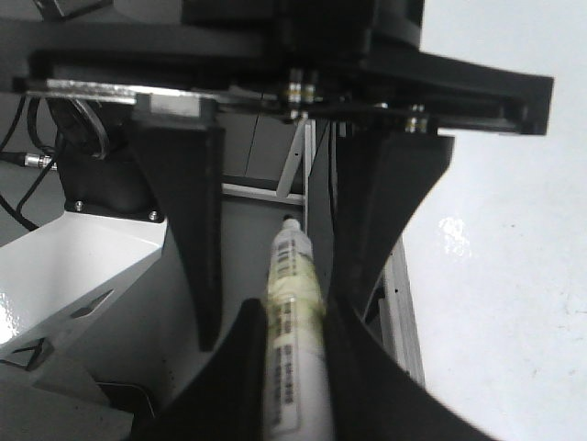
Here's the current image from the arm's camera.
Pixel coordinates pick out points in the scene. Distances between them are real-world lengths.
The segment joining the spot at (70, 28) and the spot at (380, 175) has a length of 0.090m.
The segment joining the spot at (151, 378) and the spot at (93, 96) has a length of 1.207m.
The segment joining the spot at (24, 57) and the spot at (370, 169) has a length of 0.095m.
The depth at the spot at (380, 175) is 0.137m.
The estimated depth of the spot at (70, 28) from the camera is 0.105m.
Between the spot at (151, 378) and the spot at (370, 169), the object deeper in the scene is the spot at (151, 378).
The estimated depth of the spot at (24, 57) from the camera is 0.104m.
